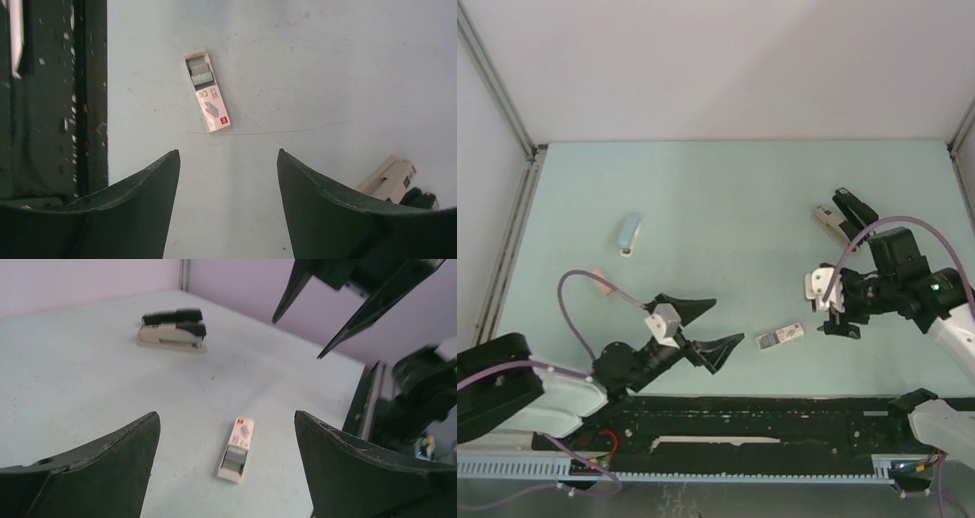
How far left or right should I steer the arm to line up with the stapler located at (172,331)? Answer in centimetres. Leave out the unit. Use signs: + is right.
-12.0
